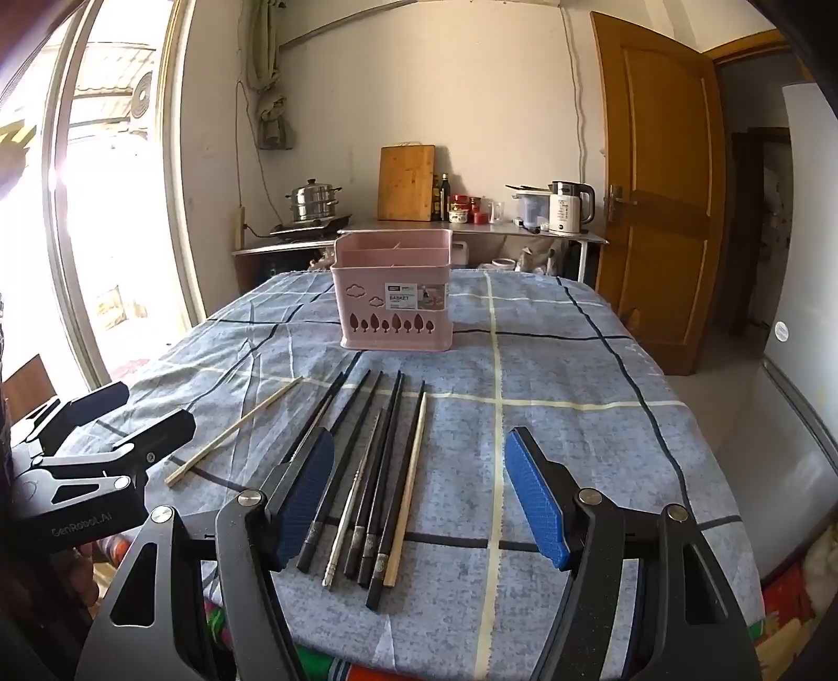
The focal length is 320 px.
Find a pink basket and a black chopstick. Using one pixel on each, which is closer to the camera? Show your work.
Pink basket: at (391, 275), depth ≈ 36.9 cm
Black chopstick: at (373, 526), depth ≈ 19.1 cm
Depths: 19.1 < 36.9
Closer: black chopstick
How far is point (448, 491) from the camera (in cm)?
21.8
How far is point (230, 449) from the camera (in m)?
0.25
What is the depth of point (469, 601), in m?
0.14
